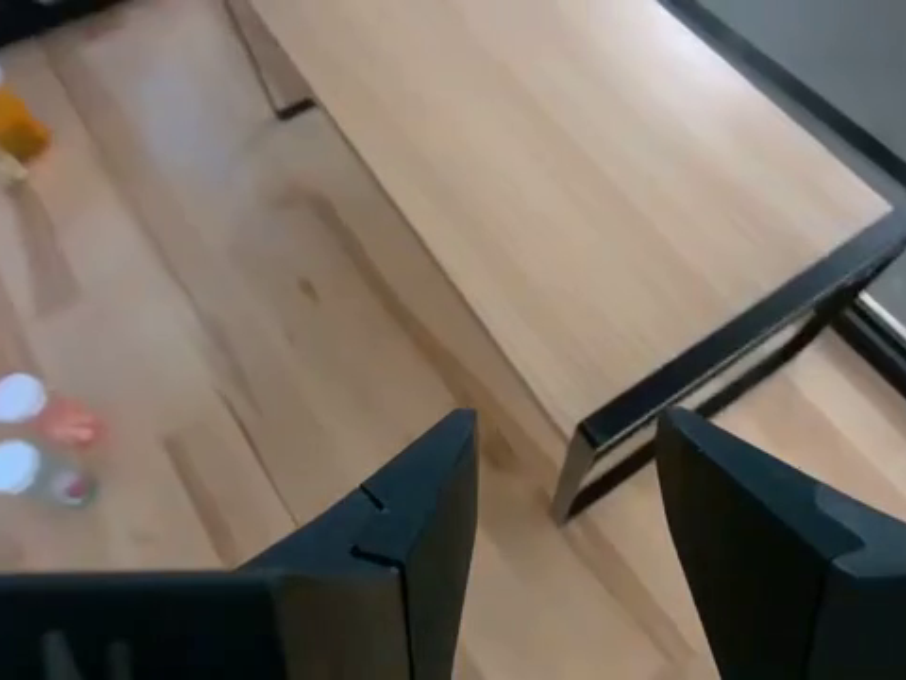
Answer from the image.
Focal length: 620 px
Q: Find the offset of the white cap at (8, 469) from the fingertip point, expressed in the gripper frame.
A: Left 27.4 centimeters, then down 11.8 centimeters, then forward 17.0 centimeters
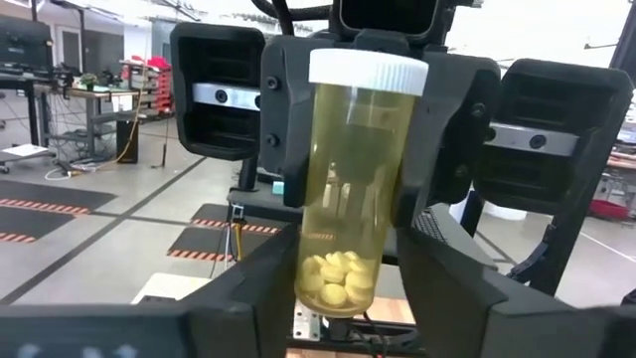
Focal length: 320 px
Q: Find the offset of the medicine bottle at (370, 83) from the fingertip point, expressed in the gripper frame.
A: Right 0.2 centimeters, then up 5.1 centimeters, then back 1.7 centimeters
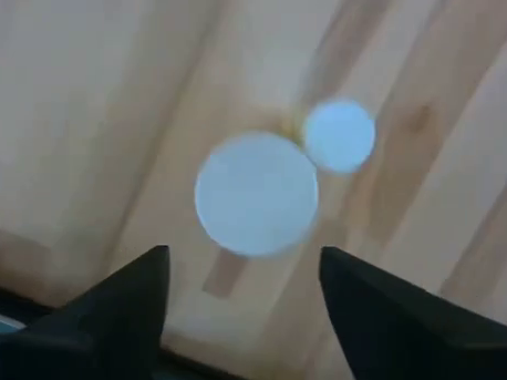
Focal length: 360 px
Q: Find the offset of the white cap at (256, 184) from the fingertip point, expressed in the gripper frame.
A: Right 0.5 centimeters, then up 1.7 centimeters, then forward 2.2 centimeters
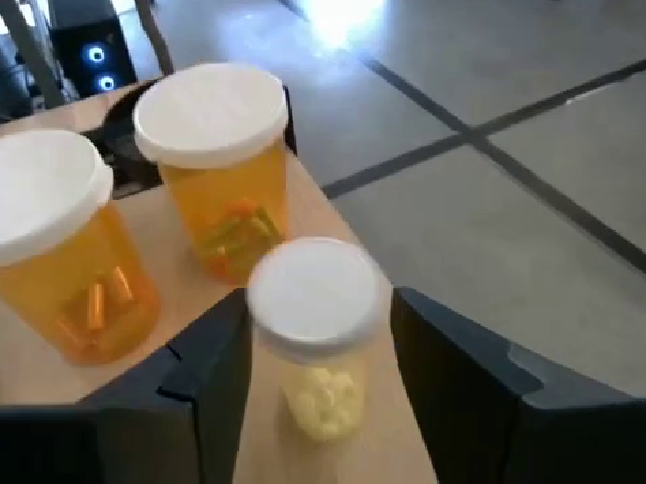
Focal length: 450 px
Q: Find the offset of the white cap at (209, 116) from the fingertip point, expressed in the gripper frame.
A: Left 3.6 centimeters, then up 4.2 centimeters, then forward 4.3 centimeters
